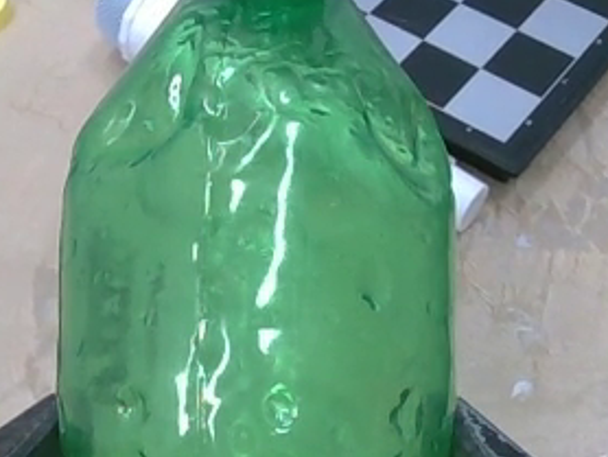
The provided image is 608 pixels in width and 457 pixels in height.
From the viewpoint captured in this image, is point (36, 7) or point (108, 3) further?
point (36, 7)

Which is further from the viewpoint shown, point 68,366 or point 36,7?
point 36,7

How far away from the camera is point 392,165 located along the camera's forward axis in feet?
0.394

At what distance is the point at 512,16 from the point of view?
0.462 meters

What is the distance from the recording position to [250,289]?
106 millimetres

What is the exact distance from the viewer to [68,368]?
0.116 meters

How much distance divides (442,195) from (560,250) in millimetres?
286

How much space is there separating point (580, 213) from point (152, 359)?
340mm

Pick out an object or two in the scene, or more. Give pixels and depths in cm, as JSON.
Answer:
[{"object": "green bottle", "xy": [246, 182], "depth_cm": 11.0}]

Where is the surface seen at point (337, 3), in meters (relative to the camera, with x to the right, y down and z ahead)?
(0.005, -0.035, 0.137)

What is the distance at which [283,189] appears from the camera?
0.362 feet

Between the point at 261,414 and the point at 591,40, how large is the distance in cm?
39.9

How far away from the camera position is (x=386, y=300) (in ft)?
0.369

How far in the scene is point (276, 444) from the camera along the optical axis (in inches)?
3.99

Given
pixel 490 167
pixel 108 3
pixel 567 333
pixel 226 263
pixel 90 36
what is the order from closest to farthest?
1. pixel 226 263
2. pixel 567 333
3. pixel 490 167
4. pixel 108 3
5. pixel 90 36

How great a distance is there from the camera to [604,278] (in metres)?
0.387

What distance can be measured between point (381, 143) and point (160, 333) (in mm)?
41

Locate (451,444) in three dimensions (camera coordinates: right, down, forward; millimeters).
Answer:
(21, 31, 122)
